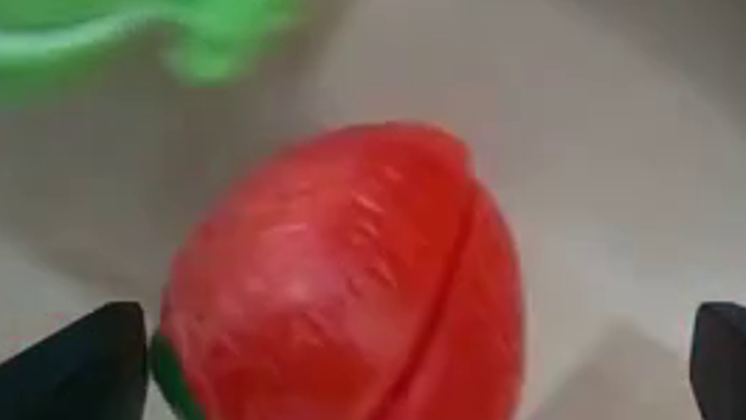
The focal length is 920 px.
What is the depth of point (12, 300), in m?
0.14
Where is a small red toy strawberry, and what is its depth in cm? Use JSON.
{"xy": [342, 336], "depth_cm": 9.1}
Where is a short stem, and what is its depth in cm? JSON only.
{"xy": [226, 12], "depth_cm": 10.3}
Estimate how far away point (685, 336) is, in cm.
12.9
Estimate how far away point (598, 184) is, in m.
0.12
